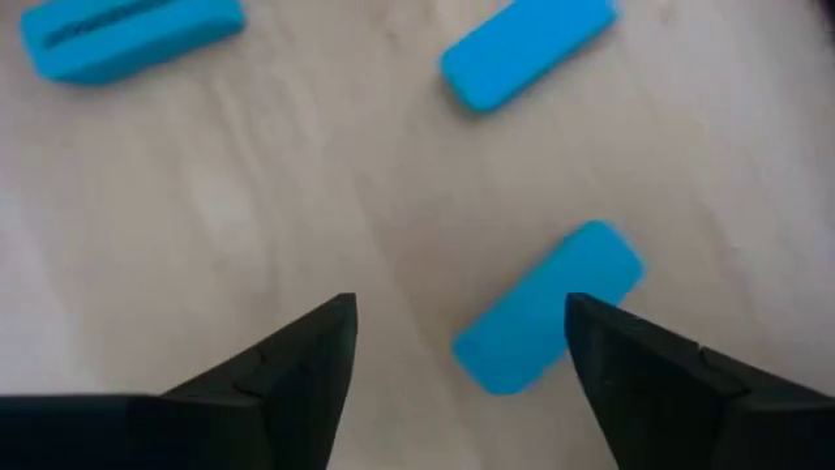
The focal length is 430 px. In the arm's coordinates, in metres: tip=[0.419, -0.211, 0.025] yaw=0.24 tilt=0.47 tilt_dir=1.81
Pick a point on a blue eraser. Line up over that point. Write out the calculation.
Blue eraser: at (505, 350)
Spot straight below the gripper: (454, 305)
Error right in the image: about 0.013 m
Error up in the image: about -0.013 m
Image right, in the arm's axes = (cos(yaw), sin(yaw)) = (cos(0.24), sin(0.24)) = (0.971, 0.238)
Image up, in the arm's axes = (-sin(yaw), cos(yaw)) = (-0.238, 0.971)
Move = error right * image right + error up * image up = 0.013 * (0.971, 0.238) + (-0.013) * (-0.238, 0.971) = (0.016, -0.010) m
Target = tip + move = (0.419, -0.211) + (0.016, -0.010) = (0.435, -0.221) m
Length of the move = sqrt(0.016^2 + (-0.010)^2) = 0.019 m
Lined up before moving (within 0.02 m)? 0.019 < 0.02, so yes
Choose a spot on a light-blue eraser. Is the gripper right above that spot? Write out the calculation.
Light-blue eraser: at (538, 30)
Spot straight below the gripper: (454, 305)
Error right in the image: about 0.024 m
Error up in the image: about 0.081 m
Image right, in the arm's axes = (cos(yaw), sin(yaw)) = (cos(0.24), sin(0.24)) = (0.971, 0.238)
Image up, in the arm's axes = (-sin(yaw), cos(yaw)) = (-0.238, 0.971)
Move = error right * image right + error up * image up = 0.024 * (0.971, 0.238) + 0.081 * (-0.238, 0.971) = (0.004, 0.084) m
Target = tip + move = (0.419, -0.211) + (0.004, 0.084) = (0.423, -0.127) m
Length of the move = sqrt(0.004^2 + 0.084^2) = 0.084 m
Lined up (within 0.02 m)? 0.084 >= 0.02, so no
